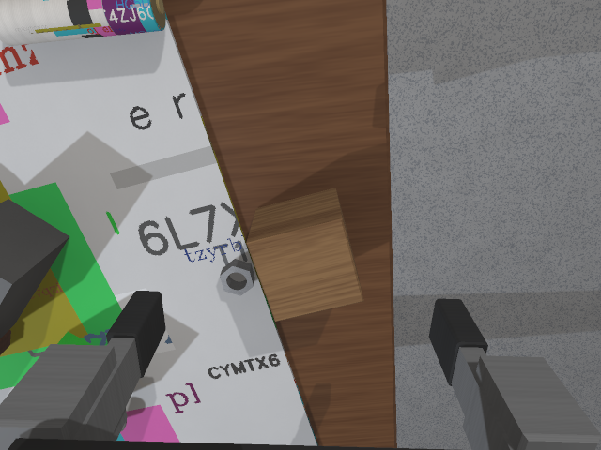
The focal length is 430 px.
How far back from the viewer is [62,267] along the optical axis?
0.230m

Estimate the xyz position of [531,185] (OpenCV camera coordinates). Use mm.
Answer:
(558, -96, 1025)

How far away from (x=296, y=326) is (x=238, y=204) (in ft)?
0.266

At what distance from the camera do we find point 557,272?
1.119 metres

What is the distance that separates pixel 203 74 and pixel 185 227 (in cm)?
7.6

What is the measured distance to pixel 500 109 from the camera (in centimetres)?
95.5

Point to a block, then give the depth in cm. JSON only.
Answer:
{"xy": [304, 255], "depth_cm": 18.2}

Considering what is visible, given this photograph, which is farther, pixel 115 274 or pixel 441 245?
pixel 441 245

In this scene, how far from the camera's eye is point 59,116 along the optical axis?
19.8cm

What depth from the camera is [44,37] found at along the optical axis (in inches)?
6.74

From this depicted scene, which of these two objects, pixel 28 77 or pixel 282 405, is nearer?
pixel 28 77

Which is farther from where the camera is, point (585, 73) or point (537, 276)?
point (537, 276)

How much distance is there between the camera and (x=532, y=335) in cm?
120.0

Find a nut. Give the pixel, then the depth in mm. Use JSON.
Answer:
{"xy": [238, 285], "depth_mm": 229}

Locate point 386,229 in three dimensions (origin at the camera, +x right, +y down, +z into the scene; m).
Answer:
(0.045, 0.002, 0.222)

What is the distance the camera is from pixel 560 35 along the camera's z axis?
35.21 inches

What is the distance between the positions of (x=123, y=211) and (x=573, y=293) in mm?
1257

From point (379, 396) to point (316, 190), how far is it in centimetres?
14.2

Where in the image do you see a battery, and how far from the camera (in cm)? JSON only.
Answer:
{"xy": [76, 19], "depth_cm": 16.5}

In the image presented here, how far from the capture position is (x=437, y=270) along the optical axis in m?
1.120
